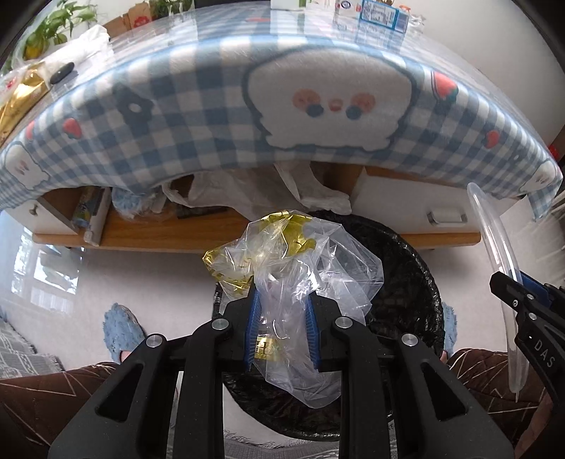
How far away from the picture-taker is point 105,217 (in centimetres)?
35.0

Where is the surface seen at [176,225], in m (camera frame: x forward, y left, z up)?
(0.361, 0.188, 0.011)

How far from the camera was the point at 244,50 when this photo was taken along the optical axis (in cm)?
8.2

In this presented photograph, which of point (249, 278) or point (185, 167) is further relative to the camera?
point (185, 167)

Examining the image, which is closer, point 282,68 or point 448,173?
point 282,68

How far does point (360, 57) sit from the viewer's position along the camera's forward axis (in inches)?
3.28

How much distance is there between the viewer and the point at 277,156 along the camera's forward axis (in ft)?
0.53

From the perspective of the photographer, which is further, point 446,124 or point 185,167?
point 185,167

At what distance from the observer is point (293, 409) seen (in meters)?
0.20

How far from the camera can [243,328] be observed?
0.07m

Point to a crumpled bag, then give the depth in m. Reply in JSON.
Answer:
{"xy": [307, 282], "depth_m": 0.101}

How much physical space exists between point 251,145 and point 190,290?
0.43m

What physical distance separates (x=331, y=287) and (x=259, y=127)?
0.349 ft

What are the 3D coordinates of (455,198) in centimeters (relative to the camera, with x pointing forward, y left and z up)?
(25.6, -27.4, 5.3)

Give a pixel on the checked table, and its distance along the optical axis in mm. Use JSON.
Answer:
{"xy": [212, 117], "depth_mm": 118}

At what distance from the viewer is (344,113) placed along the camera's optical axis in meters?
0.12

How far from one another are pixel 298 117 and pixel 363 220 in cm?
18.1

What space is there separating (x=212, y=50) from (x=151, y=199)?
31.2cm

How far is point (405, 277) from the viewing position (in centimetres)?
26.5
